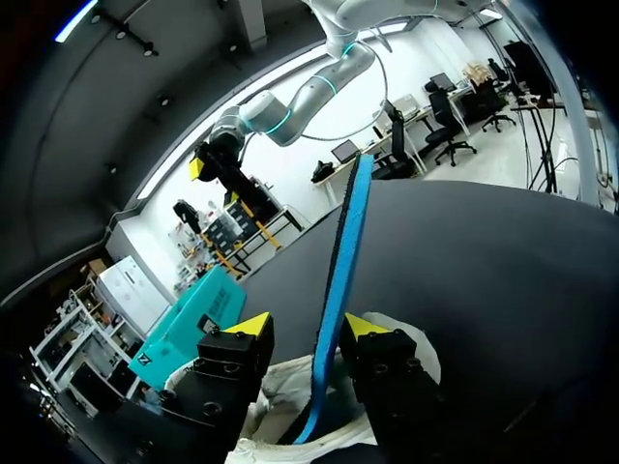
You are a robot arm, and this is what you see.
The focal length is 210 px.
What's the camera-distance offset of the point at 179,112 beyond the point at 374,201? I need it in m. Digits only.
1.64
I'd like the distance from the camera to the point at 298,76. I need it in m. Digits only.
2.64
What's the z-distance of the point at 241,205 from the camera? I need it in m. Digits only.
2.40
Along the viewing direction, how far away is the point at 426,89? I need it in m. Digits only.
2.06
If you measured from the camera, would the point at 233,238 or the point at 375,282 be closer?
point at 375,282
